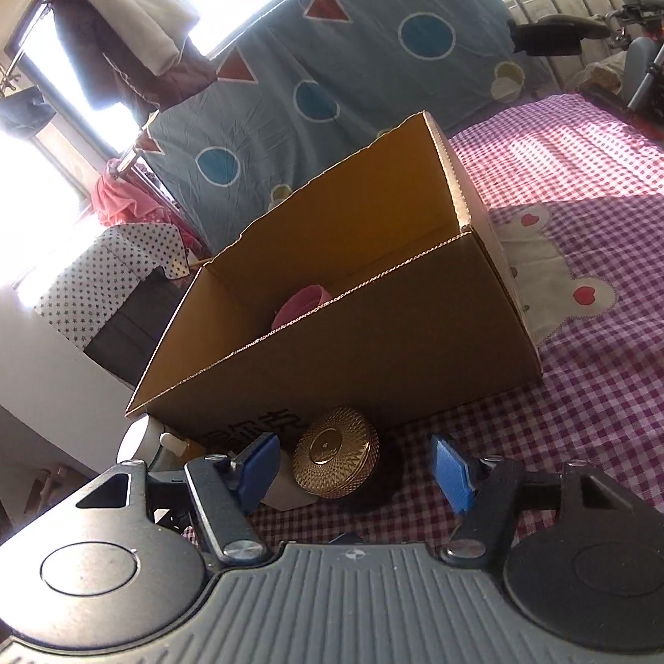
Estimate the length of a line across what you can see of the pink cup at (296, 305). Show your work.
Real size ≈ 6.2 cm
Edges: (273, 319), (324, 290)
Size in the image = √((324 − 273)² + (319 − 290)²) = 59 px
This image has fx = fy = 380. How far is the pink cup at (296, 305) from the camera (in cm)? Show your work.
Distance = focal length × real size ÷ size in the image = 380 × 6.2 ÷ 59 = 39.9 cm
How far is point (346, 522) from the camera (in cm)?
22.0
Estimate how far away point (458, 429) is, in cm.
21.3
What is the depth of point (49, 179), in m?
1.438
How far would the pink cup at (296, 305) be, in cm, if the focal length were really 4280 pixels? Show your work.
Distance = focal length × real size ÷ size in the image = 4280 × 6.2 ÷ 59 = 449.8 cm
